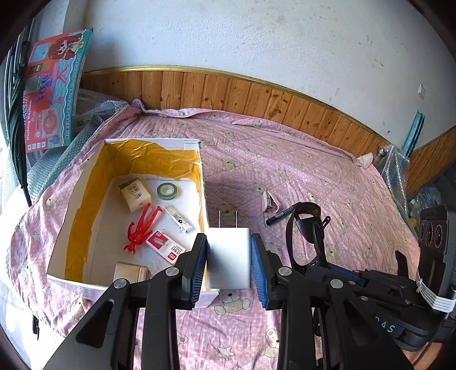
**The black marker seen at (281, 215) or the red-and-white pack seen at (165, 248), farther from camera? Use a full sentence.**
Between the black marker seen at (281, 215) and the red-and-white pack seen at (165, 248), the one lying at greater depth is the black marker.

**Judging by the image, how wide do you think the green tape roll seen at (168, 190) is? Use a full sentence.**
To fit around the green tape roll seen at (168, 190), the fingers should spread 4.9cm.

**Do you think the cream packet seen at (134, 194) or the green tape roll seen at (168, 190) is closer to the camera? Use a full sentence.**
Checking the cream packet seen at (134, 194) against the green tape roll seen at (168, 190), the one with less depth is the cream packet.

